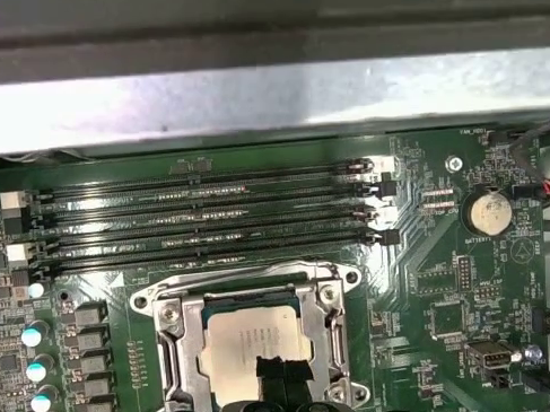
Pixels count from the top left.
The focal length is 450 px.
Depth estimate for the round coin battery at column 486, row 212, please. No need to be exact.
About 0.21m.
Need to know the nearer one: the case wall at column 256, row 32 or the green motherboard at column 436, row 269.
The case wall.
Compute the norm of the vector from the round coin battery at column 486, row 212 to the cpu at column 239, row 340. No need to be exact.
About 0.13m.
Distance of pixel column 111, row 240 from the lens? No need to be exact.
About 0.19m.
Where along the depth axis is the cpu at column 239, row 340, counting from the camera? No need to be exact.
About 0.19m.
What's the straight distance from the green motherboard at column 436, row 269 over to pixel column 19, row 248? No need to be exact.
About 0.18m.
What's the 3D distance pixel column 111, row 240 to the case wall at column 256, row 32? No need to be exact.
About 0.16m.
